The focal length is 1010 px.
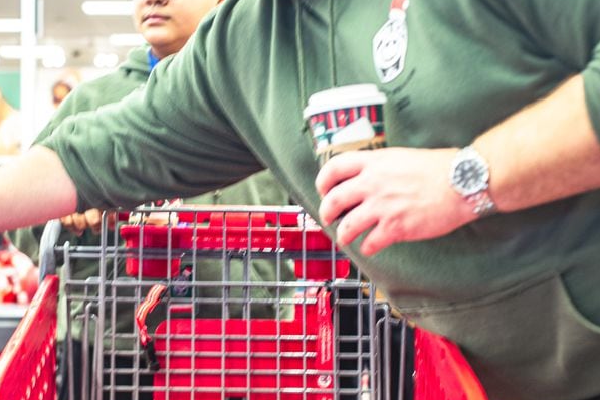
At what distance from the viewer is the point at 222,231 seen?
157 centimetres

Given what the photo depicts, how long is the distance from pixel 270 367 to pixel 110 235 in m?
0.52

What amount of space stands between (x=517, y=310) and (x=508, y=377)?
0.14 meters

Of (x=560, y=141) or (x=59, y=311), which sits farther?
(x=59, y=311)

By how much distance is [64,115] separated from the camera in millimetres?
2353

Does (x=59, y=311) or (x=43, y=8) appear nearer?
(x=59, y=311)

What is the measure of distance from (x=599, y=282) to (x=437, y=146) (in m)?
0.23

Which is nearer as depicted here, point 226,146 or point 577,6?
point 577,6

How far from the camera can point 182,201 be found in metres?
2.23

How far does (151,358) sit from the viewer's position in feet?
5.17

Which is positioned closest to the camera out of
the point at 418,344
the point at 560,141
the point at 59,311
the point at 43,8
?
the point at 560,141

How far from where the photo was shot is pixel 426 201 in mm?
1002

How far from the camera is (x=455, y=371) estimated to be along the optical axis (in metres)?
1.18

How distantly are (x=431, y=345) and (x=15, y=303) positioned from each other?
4.82 m

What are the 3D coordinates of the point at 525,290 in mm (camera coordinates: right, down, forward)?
(252, 103, 1164)

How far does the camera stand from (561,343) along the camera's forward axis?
118cm

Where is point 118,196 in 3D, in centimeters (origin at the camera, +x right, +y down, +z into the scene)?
(-27, -1, 148)

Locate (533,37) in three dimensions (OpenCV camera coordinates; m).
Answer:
(0.25, -0.17, 1.11)

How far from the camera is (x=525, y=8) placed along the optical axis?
1086 millimetres

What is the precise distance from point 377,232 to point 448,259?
20 centimetres

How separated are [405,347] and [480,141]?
0.75 m

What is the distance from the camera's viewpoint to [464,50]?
1122 millimetres

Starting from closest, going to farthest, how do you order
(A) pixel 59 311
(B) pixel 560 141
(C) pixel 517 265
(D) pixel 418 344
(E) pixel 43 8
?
(B) pixel 560 141 → (C) pixel 517 265 → (D) pixel 418 344 → (A) pixel 59 311 → (E) pixel 43 8
